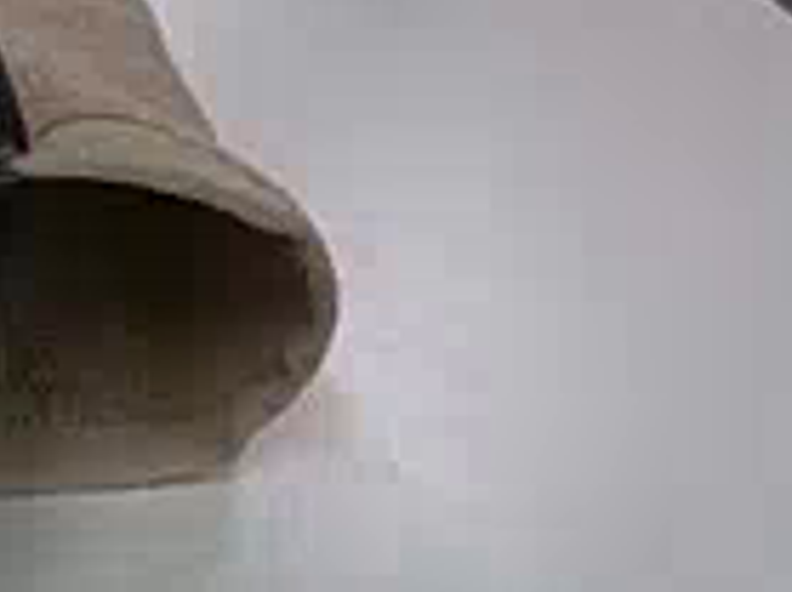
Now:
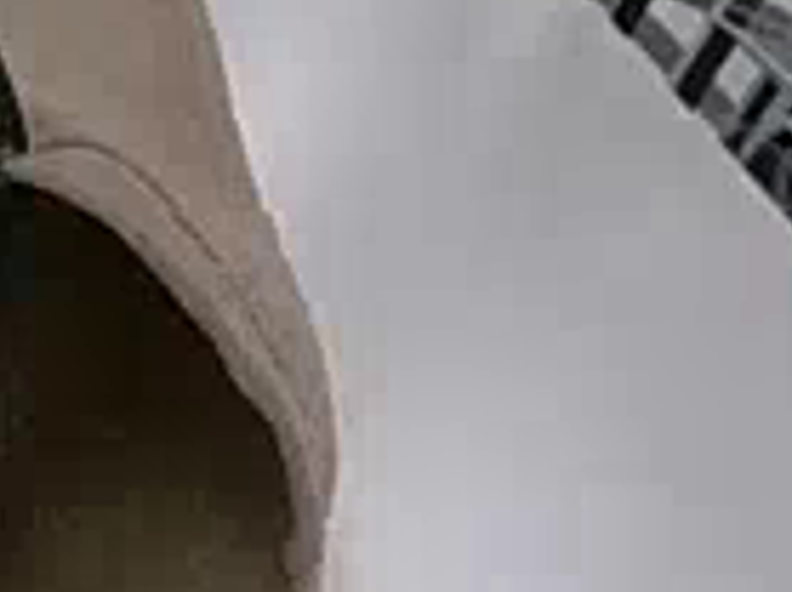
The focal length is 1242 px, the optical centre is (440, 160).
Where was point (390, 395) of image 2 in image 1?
out of view
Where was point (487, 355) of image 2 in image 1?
out of view
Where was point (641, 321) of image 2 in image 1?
out of view
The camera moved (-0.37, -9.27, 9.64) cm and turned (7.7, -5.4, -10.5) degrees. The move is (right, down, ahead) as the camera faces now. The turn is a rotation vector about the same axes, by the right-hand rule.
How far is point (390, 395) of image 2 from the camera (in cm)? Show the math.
In image 1: out of view, so can't triangulate
Depth by eye ≈ 40.3 cm
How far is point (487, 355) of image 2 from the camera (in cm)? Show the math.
In image 1: out of view, so can't triangulate
Depth by eye ≈ 45.4 cm
